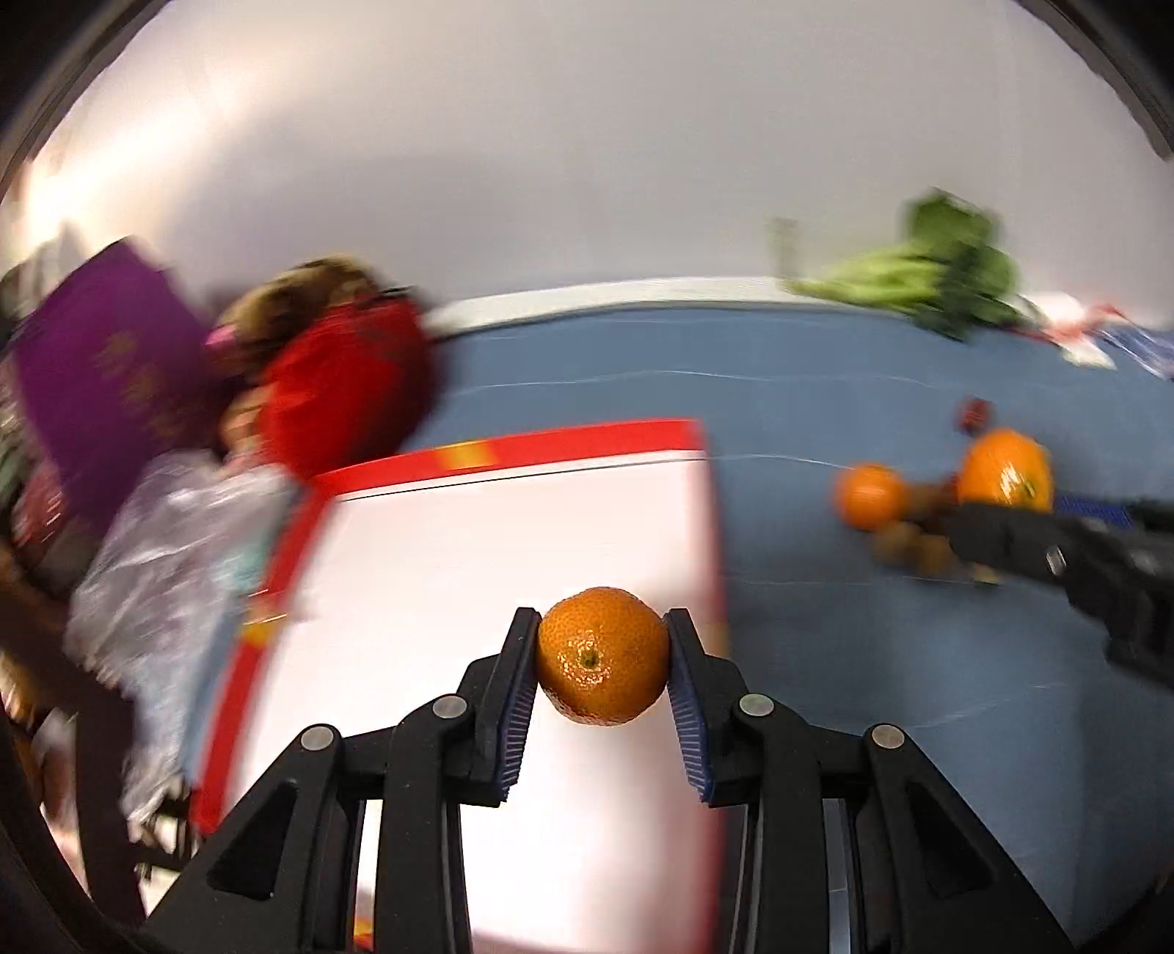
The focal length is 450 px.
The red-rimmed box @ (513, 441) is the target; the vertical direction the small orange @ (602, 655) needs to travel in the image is up.
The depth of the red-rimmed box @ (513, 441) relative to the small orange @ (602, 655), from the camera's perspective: farther.
